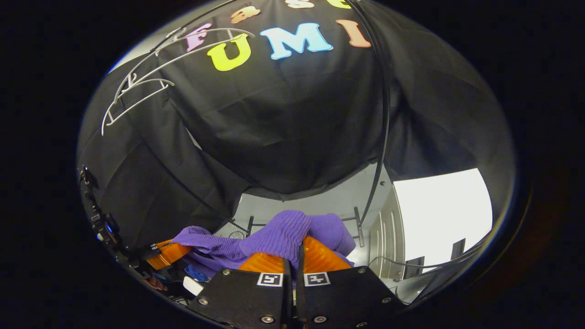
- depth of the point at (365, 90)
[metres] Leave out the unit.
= 0.714
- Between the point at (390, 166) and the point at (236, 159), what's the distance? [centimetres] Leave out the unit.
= 133.0
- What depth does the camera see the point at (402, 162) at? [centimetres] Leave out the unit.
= 98.0
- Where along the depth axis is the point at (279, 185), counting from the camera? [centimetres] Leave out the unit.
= 120.8
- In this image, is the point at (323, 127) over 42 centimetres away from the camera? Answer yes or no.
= yes
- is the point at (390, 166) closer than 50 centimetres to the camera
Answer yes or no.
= no
